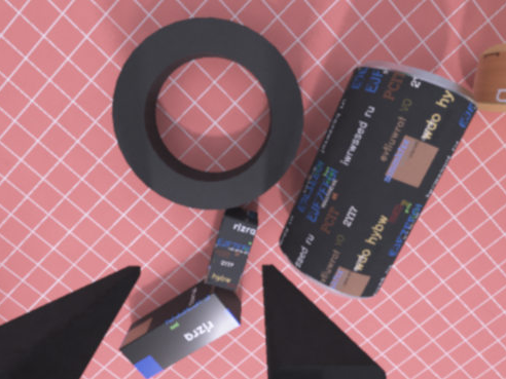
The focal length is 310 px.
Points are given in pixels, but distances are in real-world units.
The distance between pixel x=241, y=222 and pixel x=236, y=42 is 109 mm.
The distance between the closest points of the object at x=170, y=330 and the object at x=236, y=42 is 58 mm.
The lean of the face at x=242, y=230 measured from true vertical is 90 degrees.
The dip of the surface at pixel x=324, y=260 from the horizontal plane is 28 degrees.
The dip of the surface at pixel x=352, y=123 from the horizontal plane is 60 degrees.
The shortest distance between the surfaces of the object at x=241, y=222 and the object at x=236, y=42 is 5 mm.
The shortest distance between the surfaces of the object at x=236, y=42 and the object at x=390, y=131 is 11 mm.
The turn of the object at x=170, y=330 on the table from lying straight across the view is 34 degrees.
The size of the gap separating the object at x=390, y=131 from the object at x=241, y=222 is 15 mm.
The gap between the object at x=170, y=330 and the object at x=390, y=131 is 56 mm.
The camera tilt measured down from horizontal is 72 degrees.
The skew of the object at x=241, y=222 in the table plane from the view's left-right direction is 73 degrees.
